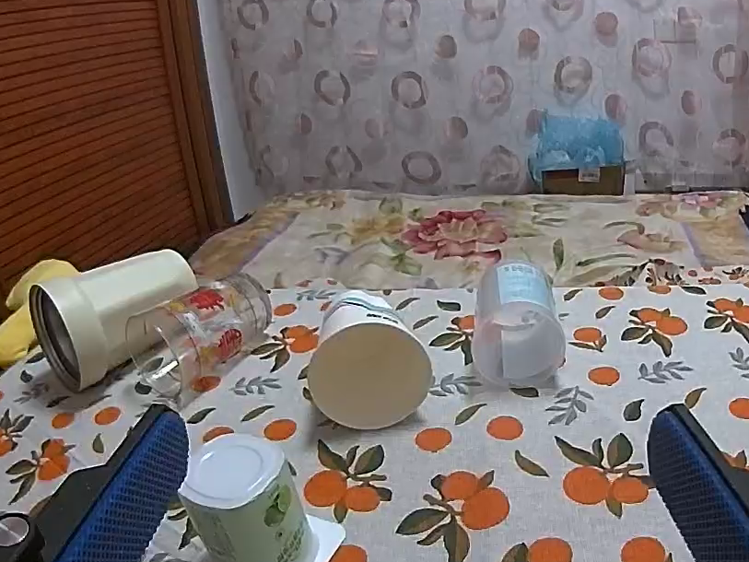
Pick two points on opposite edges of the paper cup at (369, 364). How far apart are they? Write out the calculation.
Real size ≈ 7.0 cm
Endpoints: (318, 345), (429, 387)
Apparent size = √((429 - 318)² + (387 - 345)²) = 119 px
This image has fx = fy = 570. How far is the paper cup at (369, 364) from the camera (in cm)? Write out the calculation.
Distance = focal length · real size / apparent size = 570 · 7.0 / 119 = 33.5 cm
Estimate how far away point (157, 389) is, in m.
0.390
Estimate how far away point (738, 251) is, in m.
1.102
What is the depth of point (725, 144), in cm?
196.2
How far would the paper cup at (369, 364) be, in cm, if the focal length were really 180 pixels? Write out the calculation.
Distance = focal length · real size / apparent size = 180 · 7.0 / 119 = 10.6 cm
